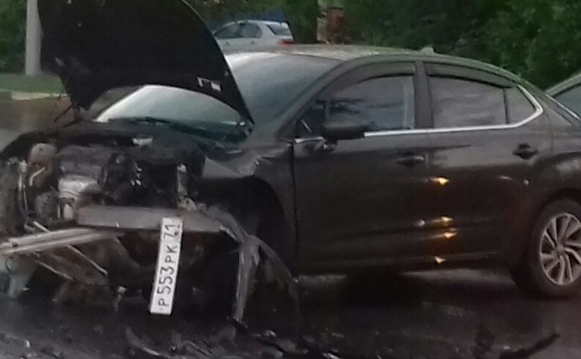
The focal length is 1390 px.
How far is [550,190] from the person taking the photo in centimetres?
902

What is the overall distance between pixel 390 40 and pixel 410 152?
13695mm

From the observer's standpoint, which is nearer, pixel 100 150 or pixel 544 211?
pixel 100 150

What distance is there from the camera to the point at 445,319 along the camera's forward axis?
8297mm

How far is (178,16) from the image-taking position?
724 cm

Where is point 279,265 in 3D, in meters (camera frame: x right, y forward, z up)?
(-0.06, 7.45, -0.46)

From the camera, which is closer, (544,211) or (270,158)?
(270,158)

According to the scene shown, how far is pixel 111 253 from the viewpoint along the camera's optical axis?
739 centimetres

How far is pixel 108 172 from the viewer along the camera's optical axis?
7449mm

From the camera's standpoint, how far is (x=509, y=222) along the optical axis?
879 centimetres

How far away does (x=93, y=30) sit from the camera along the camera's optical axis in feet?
25.4

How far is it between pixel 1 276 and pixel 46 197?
69cm

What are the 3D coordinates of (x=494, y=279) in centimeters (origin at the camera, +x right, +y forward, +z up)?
(144, 986, -71)

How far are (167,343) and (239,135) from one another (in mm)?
1255

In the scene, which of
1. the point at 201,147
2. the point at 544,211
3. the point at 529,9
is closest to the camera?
the point at 201,147

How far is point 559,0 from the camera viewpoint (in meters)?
17.0

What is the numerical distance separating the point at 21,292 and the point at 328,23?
16855 millimetres

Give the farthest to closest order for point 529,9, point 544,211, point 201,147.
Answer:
point 529,9, point 544,211, point 201,147

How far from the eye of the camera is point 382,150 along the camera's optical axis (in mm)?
8129

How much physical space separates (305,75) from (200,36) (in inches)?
42.2

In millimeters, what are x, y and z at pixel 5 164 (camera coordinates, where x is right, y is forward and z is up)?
(-1611, 7895, 83)

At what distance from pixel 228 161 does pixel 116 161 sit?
23.5 inches

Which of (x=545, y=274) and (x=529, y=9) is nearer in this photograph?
(x=545, y=274)
